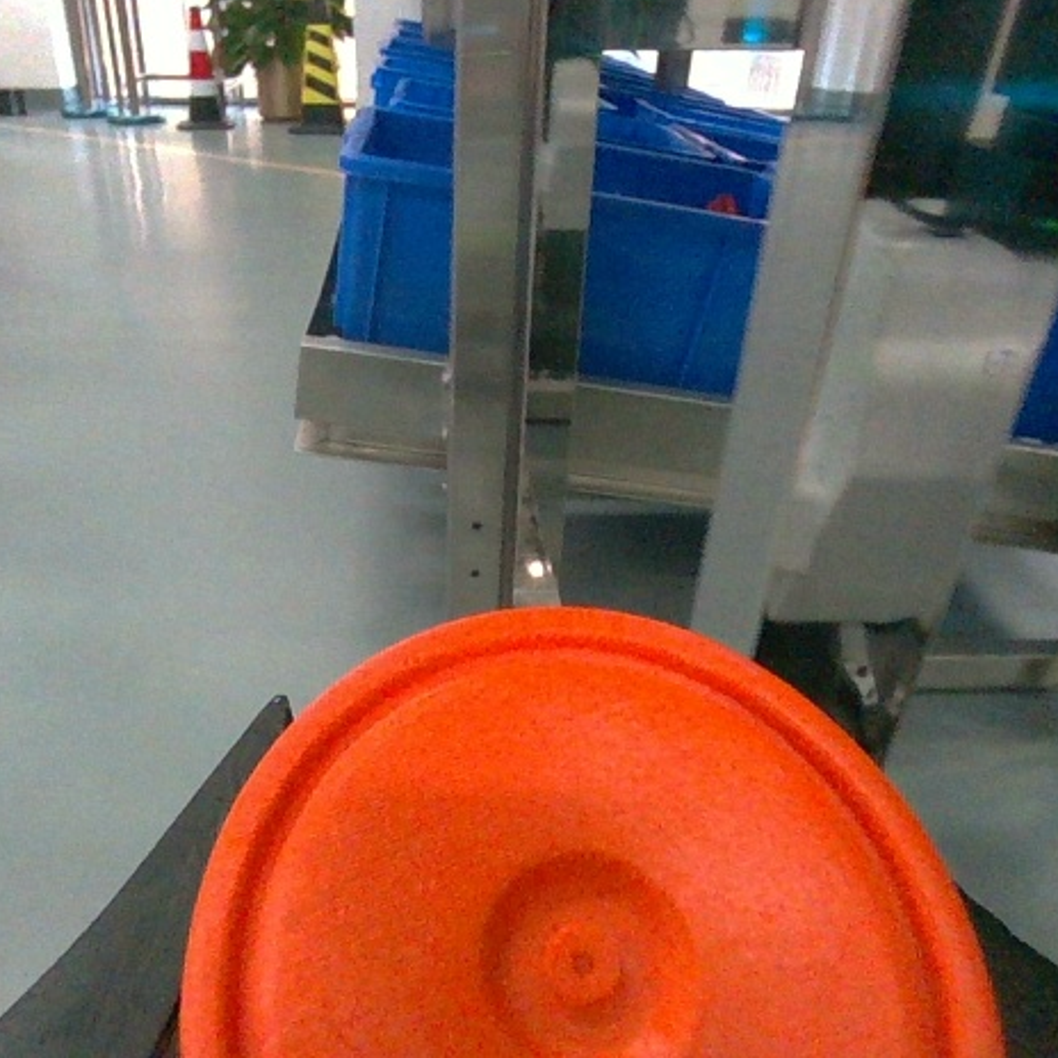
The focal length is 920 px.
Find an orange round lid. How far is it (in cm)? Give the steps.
Location: (559, 831)
Edges: (222, 833), (922, 833)
Span in pixels = 922 - 222 = 700 px
Actual span ≈ 5.0 cm
Depth = focal length * actual span / span in pixels = 920 * 5.0 / 700 = 6.6 cm
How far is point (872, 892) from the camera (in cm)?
6.3
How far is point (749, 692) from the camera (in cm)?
6.8
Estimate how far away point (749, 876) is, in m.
0.063
